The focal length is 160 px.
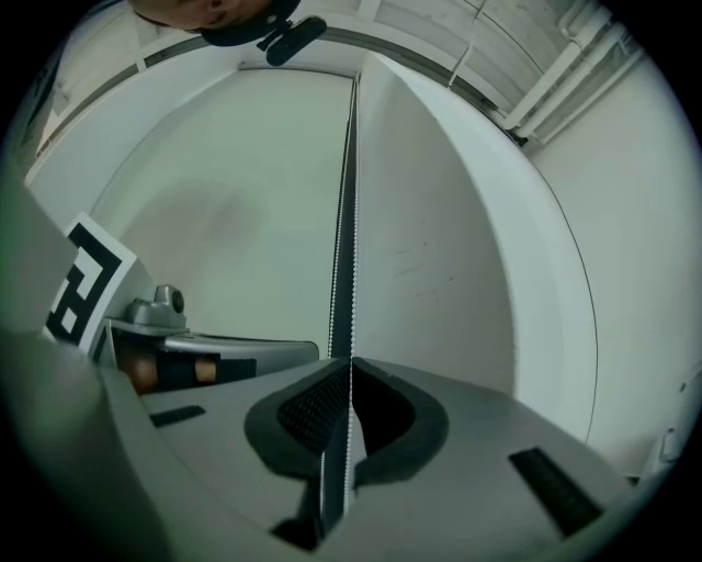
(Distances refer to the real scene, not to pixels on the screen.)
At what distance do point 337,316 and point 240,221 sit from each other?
0.22 m

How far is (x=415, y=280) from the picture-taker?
120 millimetres

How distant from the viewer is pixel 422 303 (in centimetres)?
11.1

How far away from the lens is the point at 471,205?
0.216 ft

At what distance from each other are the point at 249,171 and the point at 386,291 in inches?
13.68

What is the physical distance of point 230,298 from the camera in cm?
20.6

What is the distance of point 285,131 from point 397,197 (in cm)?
41.0

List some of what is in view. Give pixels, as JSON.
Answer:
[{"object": "bead chain", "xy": [355, 238]}]

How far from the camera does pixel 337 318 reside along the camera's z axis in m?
0.24

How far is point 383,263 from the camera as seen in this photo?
0.532 feet

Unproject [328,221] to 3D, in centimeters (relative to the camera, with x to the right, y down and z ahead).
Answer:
(-4.1, -10.2, 28.3)

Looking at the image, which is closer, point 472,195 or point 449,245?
point 472,195

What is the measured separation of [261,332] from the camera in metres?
0.21

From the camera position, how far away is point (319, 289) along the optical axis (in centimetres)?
24.7

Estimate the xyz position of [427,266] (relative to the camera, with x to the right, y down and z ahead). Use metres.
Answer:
(0.053, -0.009, 0.110)

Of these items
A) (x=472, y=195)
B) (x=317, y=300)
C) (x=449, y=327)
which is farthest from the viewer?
(x=317, y=300)

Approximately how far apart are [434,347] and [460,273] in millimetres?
50

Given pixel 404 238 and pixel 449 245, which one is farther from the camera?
pixel 404 238
